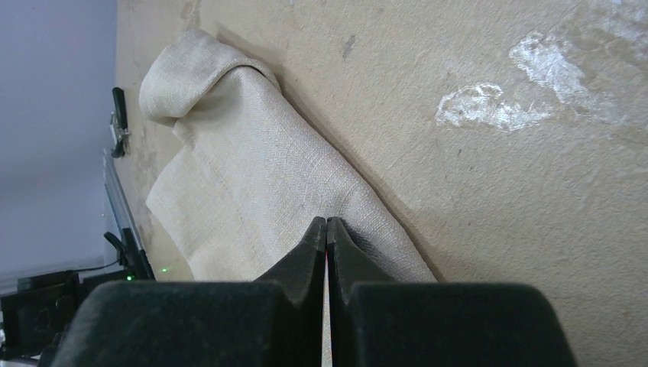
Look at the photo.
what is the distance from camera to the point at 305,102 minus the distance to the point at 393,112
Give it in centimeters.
4.0 centimeters
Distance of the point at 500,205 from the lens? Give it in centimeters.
10.1 centimeters
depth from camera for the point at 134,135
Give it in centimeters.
45.4 centimeters
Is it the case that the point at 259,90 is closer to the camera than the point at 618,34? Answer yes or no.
no
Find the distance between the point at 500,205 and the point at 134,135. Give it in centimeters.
48.5 centimeters
